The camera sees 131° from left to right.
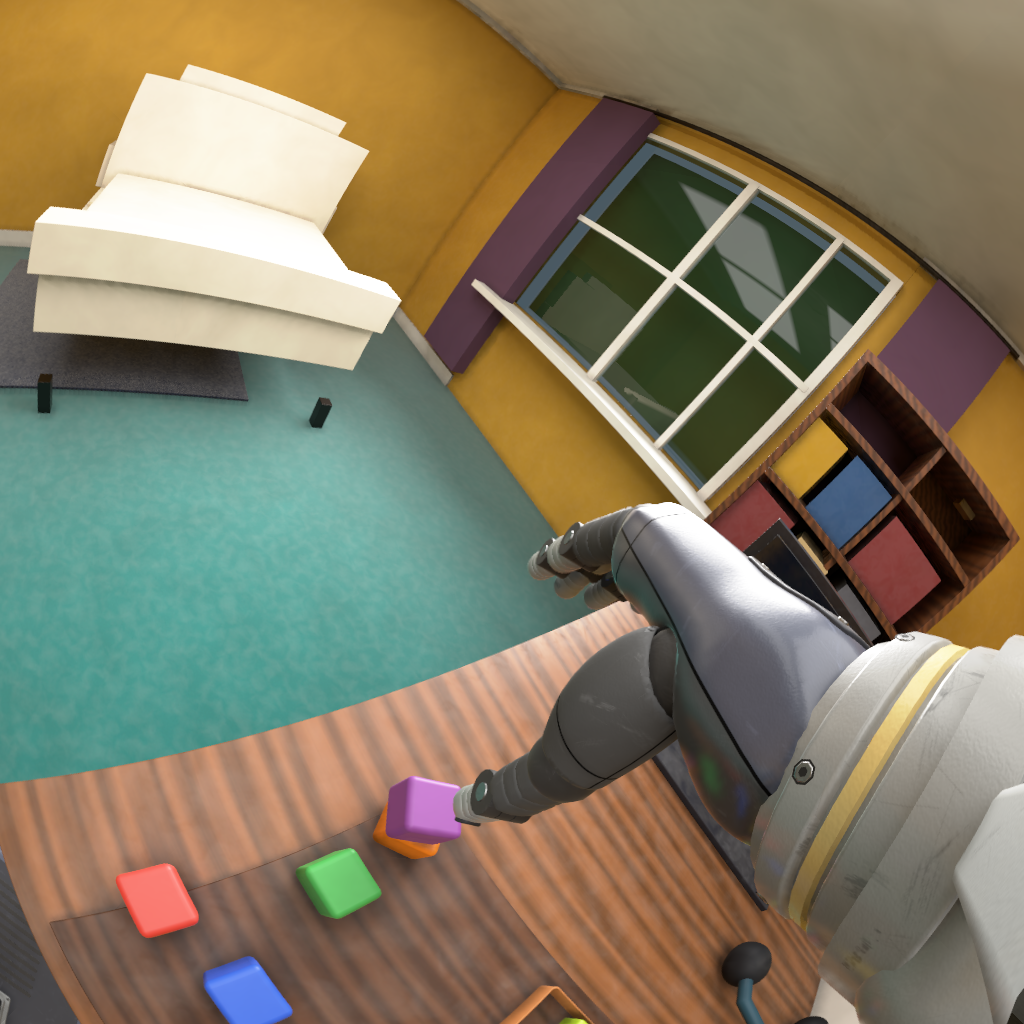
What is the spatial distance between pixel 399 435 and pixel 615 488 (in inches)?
50.86

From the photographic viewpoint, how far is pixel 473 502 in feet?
8.22

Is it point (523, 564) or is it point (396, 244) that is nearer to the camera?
point (523, 564)

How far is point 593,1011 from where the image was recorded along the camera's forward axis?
334mm

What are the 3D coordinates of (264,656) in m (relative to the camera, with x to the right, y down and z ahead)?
(-0.761, 0.444, 1.186)

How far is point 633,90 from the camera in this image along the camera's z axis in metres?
2.02

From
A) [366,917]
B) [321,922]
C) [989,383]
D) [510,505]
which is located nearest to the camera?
[321,922]

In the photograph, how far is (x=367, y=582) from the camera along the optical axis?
1658 mm

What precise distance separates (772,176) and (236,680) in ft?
11.23

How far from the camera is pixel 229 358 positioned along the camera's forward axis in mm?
1980

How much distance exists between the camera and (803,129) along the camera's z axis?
1.25 meters

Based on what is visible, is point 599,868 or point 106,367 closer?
point 599,868

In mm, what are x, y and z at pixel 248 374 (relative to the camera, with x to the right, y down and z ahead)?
(-1402, -731, 2027)

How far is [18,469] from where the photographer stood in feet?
2.84

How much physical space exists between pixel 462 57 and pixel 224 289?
9.065 ft

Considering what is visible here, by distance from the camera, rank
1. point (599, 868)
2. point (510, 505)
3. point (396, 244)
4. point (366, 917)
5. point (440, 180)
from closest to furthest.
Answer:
point (366, 917) → point (599, 868) → point (510, 505) → point (440, 180) → point (396, 244)

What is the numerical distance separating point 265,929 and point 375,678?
3.767 feet

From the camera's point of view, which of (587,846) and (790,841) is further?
(587,846)

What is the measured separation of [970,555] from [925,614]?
0.34 meters

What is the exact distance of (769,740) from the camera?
5.8cm

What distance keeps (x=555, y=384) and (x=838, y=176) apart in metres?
2.16

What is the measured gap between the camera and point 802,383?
1.81 metres

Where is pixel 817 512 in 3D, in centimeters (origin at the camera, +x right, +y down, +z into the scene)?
(109.9, 0.2, 135.6)
